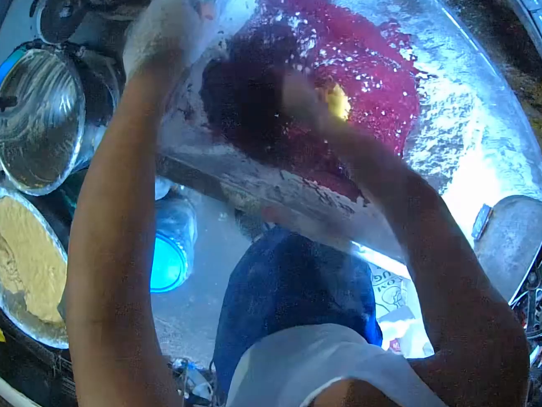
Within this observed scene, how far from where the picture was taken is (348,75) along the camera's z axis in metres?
0.514

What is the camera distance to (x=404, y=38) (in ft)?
1.380

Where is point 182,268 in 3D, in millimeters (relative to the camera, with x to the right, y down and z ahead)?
(-337, 251, 920)

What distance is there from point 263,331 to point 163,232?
60.3 cm

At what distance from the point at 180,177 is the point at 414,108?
57.3cm

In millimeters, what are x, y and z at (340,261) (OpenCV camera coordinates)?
(170, 138, 591)

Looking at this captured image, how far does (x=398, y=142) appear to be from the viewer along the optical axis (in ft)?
1.865

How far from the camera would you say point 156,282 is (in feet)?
2.952

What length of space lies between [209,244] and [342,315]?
34.56 inches

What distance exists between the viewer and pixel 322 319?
456 mm

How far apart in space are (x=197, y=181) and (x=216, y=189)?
1.03 inches

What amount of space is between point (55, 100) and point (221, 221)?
88.5 centimetres

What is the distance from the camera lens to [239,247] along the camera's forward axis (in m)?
1.251

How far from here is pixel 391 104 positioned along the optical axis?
53.9 cm

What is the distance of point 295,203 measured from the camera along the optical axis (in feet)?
1.198

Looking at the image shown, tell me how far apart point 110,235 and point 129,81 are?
0.158 metres

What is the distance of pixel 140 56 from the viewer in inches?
8.27

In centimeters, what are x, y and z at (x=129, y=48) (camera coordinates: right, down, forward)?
(-15.4, -17.6, 21.4)
